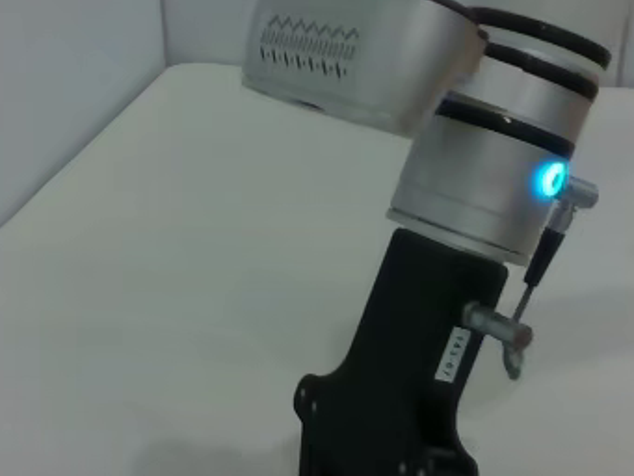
**Question:** I want to know how far pixel (562, 421) is from the camera. Use cm. Just the number.
**Answer:** 58.0

**Question:** how much further is pixel (199, 23) than pixel (71, 337) from the cam
Use cm. Just the number.
**Answer:** 35.7

**Question:** Tell me the distance from the viewpoint to pixel (71, 274). Use cm. Just the number.
**Answer:** 70.7

**Question:** Pixel (101, 209) vs pixel (618, 389): is the first one nearer the camera?
**Answer:** no

**Question:** Tell me the distance from the viewpoint to pixel (575, 15). Use cm. Just the number.
**Answer:** 39.7

**Question:** Tell me how far it is between pixel (71, 274) and pixel (101, 209). Use cm. Just the number.
**Answer:** 8.7

**Question:** Compute the norm of the vector from pixel (71, 337) to pixel (199, 23). Use cm. Just the number.
**Answer:** 43.5

